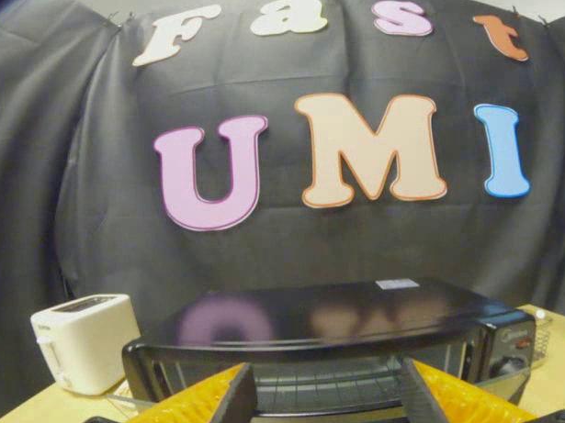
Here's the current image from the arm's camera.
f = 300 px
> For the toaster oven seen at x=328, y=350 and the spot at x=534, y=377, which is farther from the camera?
spot at x=534, y=377
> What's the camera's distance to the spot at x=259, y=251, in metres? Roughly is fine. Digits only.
0.67
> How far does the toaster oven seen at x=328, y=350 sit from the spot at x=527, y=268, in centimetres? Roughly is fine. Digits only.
78
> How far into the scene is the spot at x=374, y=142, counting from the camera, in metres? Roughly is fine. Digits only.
0.67
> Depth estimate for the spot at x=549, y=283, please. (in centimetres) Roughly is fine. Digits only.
60
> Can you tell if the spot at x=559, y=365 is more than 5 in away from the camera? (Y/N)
Y
